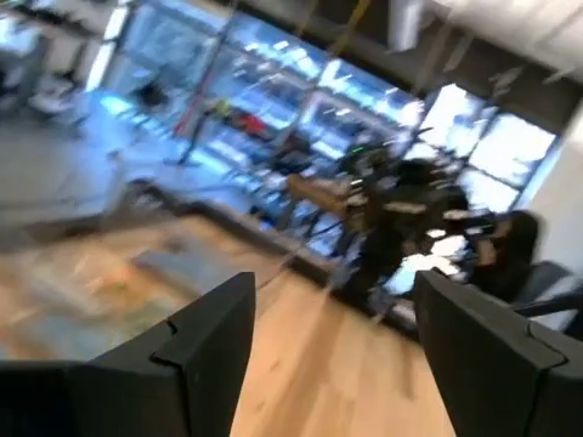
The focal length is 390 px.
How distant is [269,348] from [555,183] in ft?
15.453

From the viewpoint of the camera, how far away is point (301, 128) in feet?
14.520

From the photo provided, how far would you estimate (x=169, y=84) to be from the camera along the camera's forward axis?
4569 mm

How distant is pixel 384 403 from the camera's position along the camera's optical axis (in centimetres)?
49.8

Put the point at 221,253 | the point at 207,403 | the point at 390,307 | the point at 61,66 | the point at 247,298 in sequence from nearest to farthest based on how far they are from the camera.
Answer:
the point at 207,403
the point at 247,298
the point at 221,253
the point at 390,307
the point at 61,66

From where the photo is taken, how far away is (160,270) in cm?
52.9

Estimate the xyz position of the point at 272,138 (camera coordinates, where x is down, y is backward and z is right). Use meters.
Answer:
(-0.888, -4.421, -0.208)

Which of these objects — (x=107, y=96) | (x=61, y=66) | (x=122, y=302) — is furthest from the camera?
(x=107, y=96)

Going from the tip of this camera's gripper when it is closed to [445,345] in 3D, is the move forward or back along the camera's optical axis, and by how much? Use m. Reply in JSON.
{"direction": "back", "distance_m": 0.024}

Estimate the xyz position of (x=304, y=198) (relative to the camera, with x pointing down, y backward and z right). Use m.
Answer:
(-0.109, -2.164, 0.071)

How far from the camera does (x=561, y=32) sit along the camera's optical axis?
344.6 cm

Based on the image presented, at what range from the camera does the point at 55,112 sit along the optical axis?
4.008m

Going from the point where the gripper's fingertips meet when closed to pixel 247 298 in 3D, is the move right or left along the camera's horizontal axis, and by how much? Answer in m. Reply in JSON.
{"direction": "left", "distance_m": 0.023}

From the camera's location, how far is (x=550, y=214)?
4.196 metres

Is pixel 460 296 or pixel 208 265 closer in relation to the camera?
pixel 460 296

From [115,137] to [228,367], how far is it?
16.130 feet

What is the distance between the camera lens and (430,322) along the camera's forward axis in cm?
9.3

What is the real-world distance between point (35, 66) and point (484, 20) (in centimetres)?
419.6

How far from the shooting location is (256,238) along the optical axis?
2.745 feet

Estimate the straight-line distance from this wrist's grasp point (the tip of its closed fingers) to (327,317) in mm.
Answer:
573

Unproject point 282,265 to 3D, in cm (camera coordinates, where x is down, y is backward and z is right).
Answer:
(9.4, -78.8, -1.8)

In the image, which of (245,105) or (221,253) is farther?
(245,105)

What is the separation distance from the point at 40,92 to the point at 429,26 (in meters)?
4.110

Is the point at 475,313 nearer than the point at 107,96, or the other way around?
the point at 475,313

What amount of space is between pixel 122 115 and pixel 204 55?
121.7 centimetres

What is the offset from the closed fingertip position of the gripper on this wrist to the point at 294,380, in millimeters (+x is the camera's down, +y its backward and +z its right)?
(167, -342, -9)
